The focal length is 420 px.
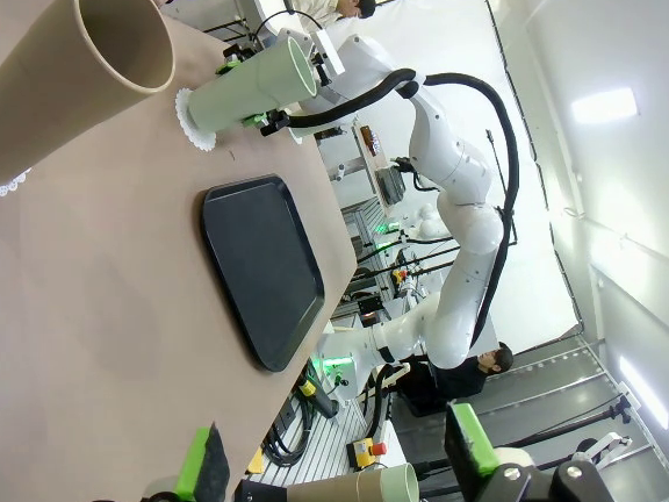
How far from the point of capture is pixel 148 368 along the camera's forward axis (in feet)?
1.09

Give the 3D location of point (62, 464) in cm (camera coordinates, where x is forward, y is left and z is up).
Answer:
(21.2, 18.1, -13.9)

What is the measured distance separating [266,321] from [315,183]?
59.2 cm

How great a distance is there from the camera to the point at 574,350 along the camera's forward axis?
359.3 cm

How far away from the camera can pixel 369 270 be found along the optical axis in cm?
251.8

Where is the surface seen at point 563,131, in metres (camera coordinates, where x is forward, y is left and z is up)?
(3.413, -2.121, 1.124)

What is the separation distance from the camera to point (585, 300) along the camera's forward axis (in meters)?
3.68

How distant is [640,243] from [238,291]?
3232 millimetres

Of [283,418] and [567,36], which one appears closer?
[283,418]

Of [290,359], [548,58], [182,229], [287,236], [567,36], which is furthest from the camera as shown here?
[548,58]

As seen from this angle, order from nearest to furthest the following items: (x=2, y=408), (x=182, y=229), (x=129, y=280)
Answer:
1. (x=2, y=408)
2. (x=129, y=280)
3. (x=182, y=229)

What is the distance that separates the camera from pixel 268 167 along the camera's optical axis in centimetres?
80.4

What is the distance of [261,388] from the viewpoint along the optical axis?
0.51m

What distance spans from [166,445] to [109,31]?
0.32 metres

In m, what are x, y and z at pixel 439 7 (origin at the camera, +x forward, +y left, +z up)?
(3.033, -0.864, 2.031)

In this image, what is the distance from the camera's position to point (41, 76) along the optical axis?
0.531ft

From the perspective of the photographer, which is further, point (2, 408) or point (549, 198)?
point (549, 198)

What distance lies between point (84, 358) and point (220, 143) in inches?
16.75

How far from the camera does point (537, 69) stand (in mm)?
3394

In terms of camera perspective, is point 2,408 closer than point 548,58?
Yes

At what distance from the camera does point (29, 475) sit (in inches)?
7.23

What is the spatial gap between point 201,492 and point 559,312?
13.473 ft

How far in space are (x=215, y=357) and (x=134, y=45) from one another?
0.33 metres
